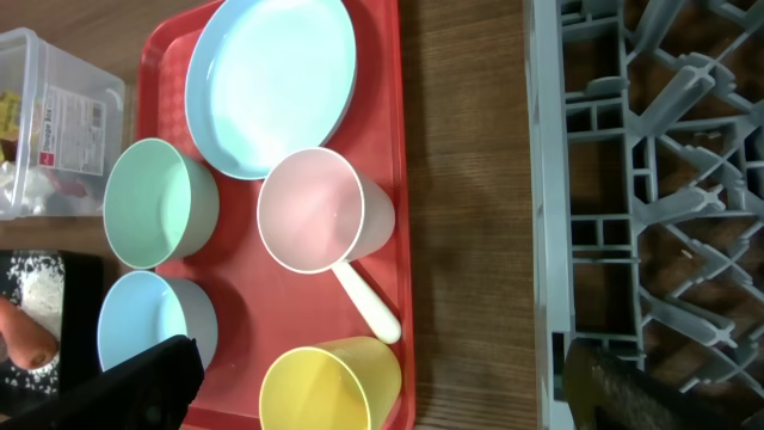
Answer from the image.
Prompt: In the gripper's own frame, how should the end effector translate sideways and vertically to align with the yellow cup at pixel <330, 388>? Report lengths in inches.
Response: Left by 1.5in; down by 6.7in.

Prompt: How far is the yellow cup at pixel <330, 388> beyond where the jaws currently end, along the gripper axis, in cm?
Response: 13.8cm.

